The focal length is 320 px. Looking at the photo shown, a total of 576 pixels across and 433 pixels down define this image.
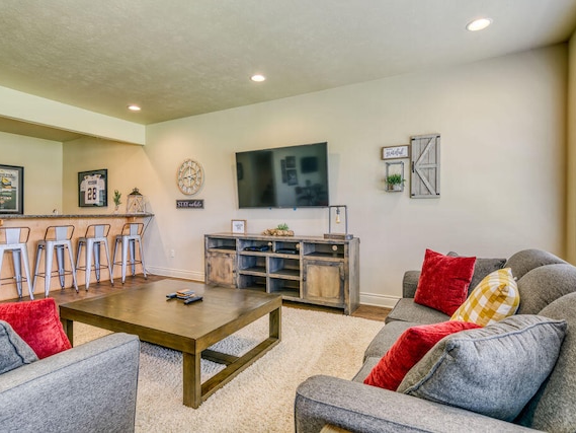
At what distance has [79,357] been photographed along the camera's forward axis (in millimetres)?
1066

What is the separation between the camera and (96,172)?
20.8 ft

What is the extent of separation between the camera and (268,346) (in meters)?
2.57

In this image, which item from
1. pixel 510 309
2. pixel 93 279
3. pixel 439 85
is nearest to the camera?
pixel 510 309

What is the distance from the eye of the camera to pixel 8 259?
415 cm

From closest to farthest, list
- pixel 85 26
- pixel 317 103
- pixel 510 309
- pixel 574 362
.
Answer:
pixel 574 362
pixel 510 309
pixel 85 26
pixel 317 103

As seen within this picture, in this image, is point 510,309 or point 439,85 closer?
point 510,309

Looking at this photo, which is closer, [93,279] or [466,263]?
[466,263]

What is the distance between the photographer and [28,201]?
649cm

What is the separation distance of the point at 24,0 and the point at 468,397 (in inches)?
134

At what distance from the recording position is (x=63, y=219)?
4744 mm

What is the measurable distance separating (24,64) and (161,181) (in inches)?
98.0

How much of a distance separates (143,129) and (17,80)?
6.60 ft

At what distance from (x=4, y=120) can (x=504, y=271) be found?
275 inches

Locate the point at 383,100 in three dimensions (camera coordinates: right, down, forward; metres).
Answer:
(1.11, -1.35, 3.75)

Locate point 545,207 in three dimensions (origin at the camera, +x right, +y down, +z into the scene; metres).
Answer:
(2.48, -0.09, 3.10)

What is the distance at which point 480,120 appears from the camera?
3.31 meters

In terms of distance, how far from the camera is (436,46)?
300 centimetres

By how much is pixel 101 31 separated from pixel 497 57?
372 cm

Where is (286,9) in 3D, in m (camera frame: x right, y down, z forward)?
(-0.01, -1.56, 2.42)

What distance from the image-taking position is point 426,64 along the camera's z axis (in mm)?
3387

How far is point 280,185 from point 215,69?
5.23ft

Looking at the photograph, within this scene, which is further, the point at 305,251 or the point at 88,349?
the point at 305,251
